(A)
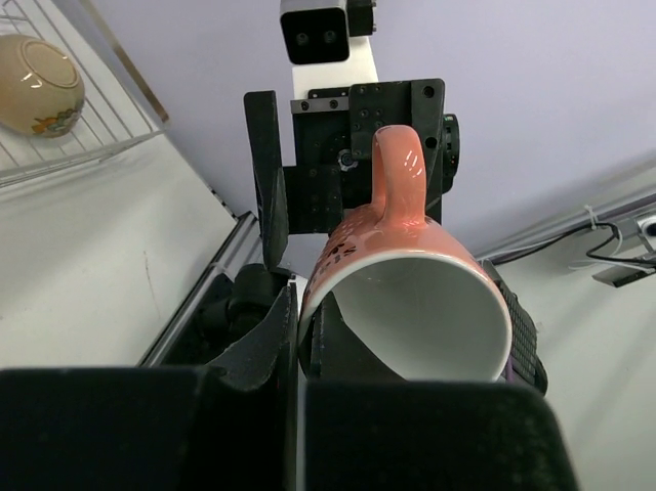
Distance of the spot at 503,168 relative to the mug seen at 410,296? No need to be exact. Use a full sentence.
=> The distance from the mug seen at 410,296 to the spot at 503,168 is 24 inches.
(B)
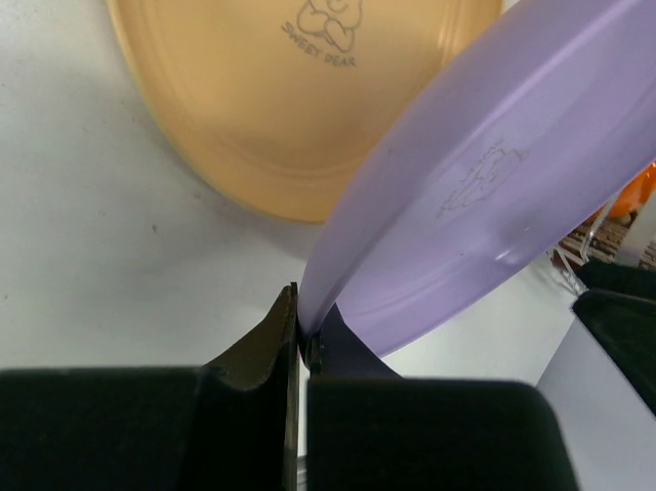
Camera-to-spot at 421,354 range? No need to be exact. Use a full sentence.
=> The spot at 421,354 lies at roughly 15 inches from the camera.
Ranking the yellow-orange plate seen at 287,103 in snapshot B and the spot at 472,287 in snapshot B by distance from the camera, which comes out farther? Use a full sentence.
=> Of the pair the yellow-orange plate seen at 287,103 in snapshot B and the spot at 472,287 in snapshot B, the one farther out is the spot at 472,287 in snapshot B.
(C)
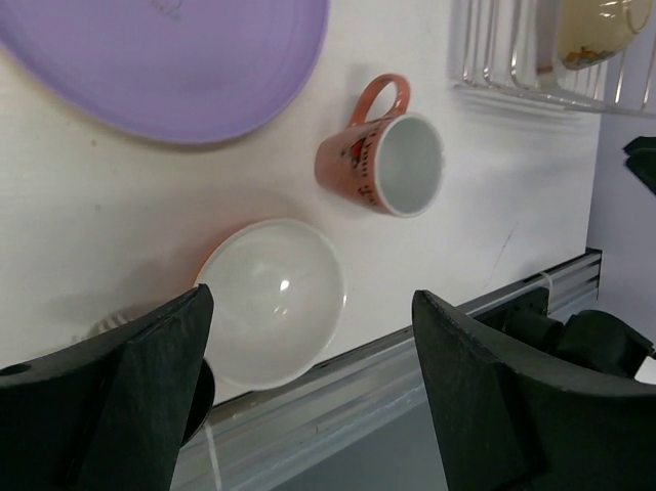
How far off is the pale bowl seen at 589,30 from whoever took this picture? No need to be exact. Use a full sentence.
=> The depth of the pale bowl seen at 589,30 is 17 inches.
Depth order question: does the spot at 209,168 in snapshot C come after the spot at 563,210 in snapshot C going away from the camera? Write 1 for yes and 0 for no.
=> 0
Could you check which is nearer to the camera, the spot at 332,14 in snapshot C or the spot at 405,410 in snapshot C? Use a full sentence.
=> The spot at 332,14 in snapshot C and the spot at 405,410 in snapshot C differ in depth, and the closer of them is the spot at 332,14 in snapshot C.
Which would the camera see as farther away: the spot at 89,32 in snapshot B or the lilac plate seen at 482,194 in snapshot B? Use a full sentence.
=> Of the spot at 89,32 in snapshot B and the lilac plate seen at 482,194 in snapshot B, the camera is farther from the lilac plate seen at 482,194 in snapshot B.
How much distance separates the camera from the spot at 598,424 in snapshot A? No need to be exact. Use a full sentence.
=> The range from the camera to the spot at 598,424 in snapshot A is 44 inches.
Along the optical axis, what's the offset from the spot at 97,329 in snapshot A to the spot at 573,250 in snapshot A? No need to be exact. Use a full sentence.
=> The camera's distance to the spot at 573,250 in snapshot A is greater than its distance to the spot at 97,329 in snapshot A by 10 inches.
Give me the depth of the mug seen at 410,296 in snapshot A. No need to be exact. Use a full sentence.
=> Relative to the camera, the mug seen at 410,296 in snapshot A sits at a depth of 7 inches.
